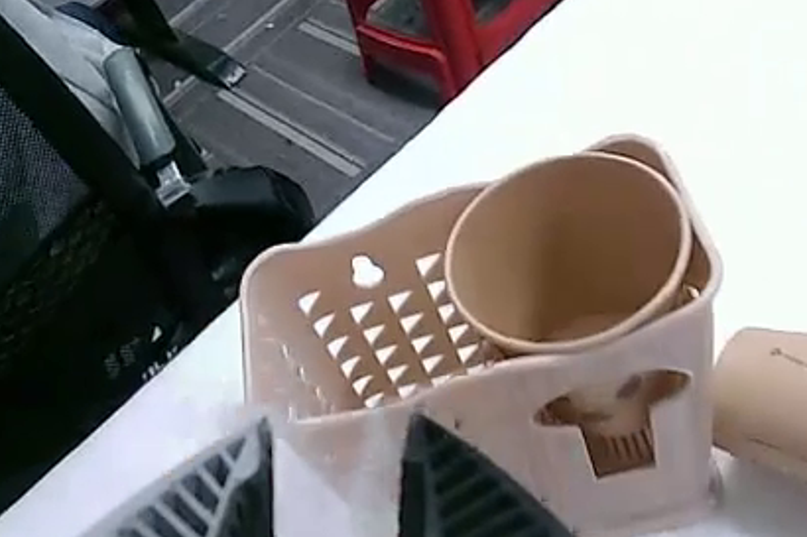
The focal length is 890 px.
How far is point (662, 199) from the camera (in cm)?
25.8
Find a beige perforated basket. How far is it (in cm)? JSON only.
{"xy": [357, 341], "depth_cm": 35.6}
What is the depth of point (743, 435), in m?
0.324
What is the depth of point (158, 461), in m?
0.460
